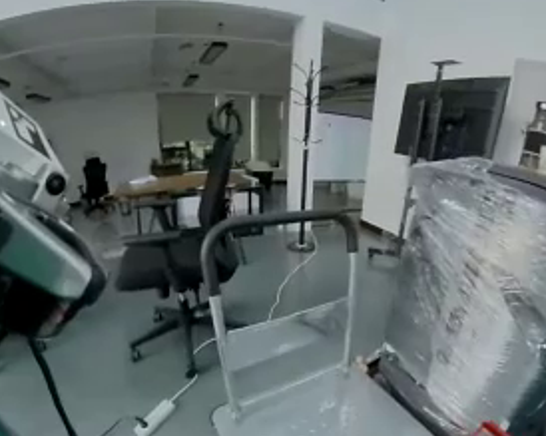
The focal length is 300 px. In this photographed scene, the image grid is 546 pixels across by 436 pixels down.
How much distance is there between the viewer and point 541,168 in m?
0.78

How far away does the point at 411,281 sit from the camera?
973 millimetres

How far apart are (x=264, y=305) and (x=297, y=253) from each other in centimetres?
103.8

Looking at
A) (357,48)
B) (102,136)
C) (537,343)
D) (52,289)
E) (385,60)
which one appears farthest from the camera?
(102,136)

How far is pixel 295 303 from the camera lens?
6.567ft

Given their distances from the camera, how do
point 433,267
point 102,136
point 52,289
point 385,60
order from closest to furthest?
point 52,289 → point 433,267 → point 385,60 → point 102,136

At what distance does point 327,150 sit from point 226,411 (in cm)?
361.3

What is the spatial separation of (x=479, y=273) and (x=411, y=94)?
241.2 cm

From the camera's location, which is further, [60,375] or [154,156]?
[154,156]

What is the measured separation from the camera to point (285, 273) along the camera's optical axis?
2489mm

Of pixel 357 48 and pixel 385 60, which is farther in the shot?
pixel 357 48

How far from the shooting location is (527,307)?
60.0cm

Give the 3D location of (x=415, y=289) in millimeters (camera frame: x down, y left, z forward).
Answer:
(228, -491, 950)

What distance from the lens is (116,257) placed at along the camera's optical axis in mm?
3016

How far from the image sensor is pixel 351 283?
38.94 inches

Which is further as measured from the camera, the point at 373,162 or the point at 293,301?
the point at 373,162

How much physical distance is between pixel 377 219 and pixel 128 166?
16.107 feet

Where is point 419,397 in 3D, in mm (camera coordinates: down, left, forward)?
(626, -526, 867)

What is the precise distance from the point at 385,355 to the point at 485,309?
0.54m

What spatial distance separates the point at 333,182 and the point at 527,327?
12.070 ft

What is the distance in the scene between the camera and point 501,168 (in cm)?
72.7

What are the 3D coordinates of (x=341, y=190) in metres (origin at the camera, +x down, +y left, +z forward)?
(-0.438, -0.999, 4.544)

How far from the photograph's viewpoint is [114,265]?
279.8 cm
